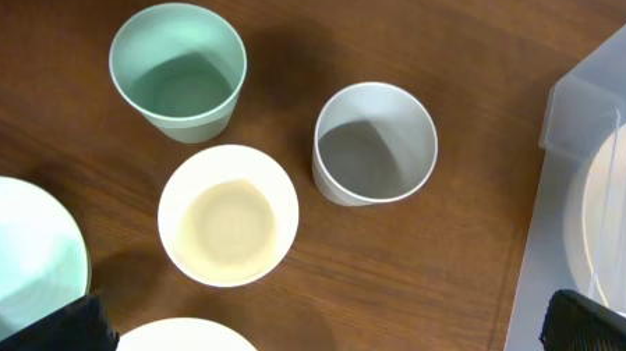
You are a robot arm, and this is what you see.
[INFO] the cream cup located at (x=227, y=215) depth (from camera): 13.0 inches
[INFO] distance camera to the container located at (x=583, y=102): 13.2 inches
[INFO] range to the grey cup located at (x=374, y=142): 13.8 inches
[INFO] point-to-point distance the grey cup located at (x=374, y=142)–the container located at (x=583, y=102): 6.4 inches
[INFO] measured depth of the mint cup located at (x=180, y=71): 13.3 inches
